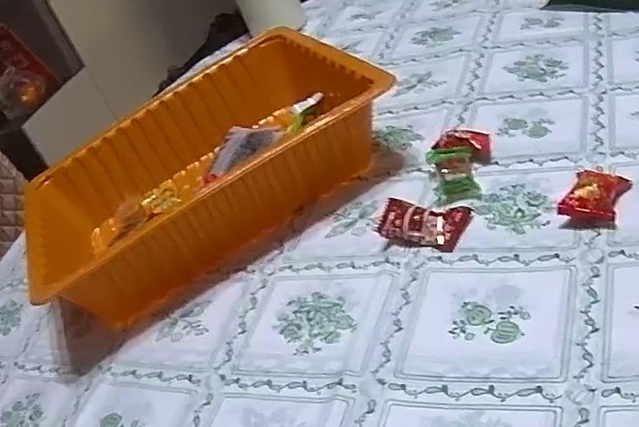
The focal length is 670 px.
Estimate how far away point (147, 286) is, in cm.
42.8
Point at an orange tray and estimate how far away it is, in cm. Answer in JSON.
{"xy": [172, 139], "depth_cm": 55.3}
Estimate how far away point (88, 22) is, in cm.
225.9
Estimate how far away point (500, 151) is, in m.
0.430
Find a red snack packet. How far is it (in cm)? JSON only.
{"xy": [409, 224], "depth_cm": 38.8}
